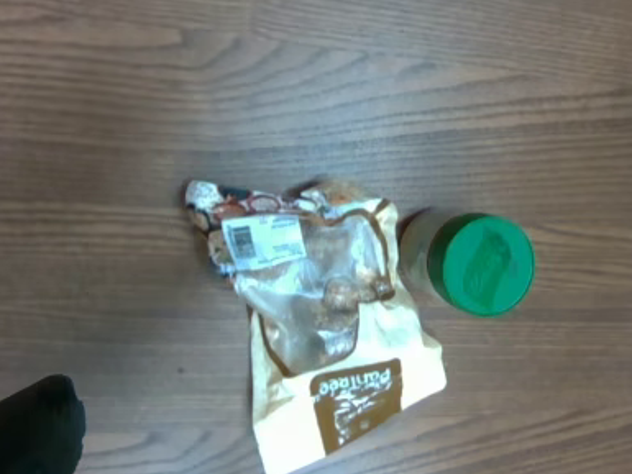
- Poking the jar lid so it moves away from the image's vertical centre line: right or left side?
- Left.
- If you stood beside the camera facing the same way as the lens, which side is the jar lid on, left or right?
- Right.
